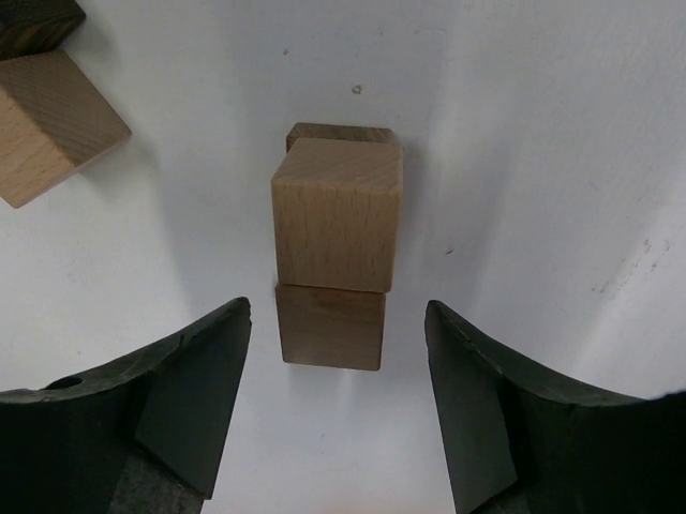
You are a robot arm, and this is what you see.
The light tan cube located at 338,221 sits 0.098 m from the camera.
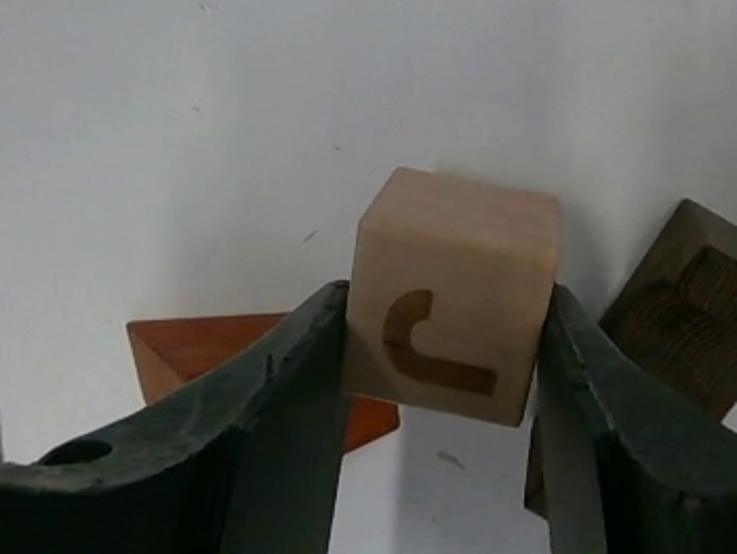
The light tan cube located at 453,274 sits 0.121 m from the camera.
